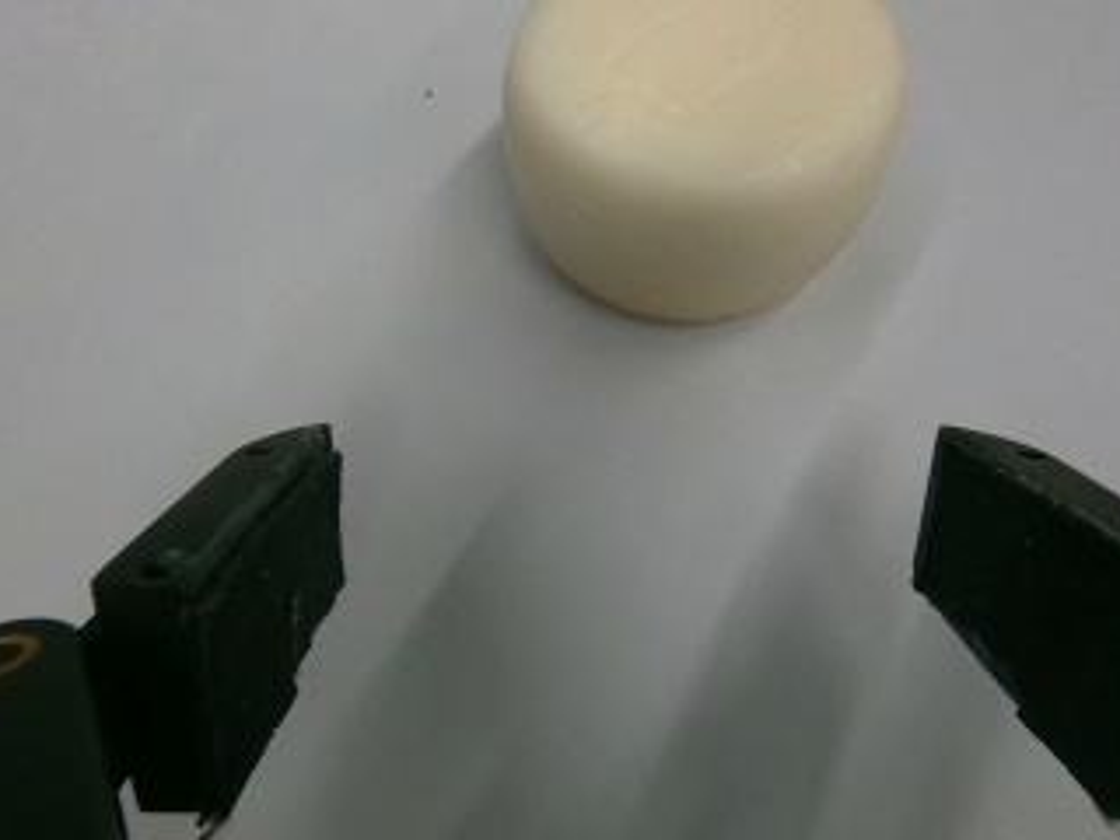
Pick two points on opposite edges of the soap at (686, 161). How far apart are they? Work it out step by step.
True size ≈ 5.8 cm
Opposite edges: (509, 161), (887, 161)
Size in pixels = 887 - 509 = 378 px
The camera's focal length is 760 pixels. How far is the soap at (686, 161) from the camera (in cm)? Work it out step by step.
Depth = focal length * true size / size in pixels = 760 * 5.8 / 378 = 11.7 cm
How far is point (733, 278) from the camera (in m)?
0.121
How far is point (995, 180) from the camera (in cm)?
14.7
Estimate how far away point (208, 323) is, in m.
0.143
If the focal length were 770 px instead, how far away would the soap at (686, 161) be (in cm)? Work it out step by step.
Depth = focal length * true size / size in pixels = 770 * 5.8 / 378 = 11.8 cm
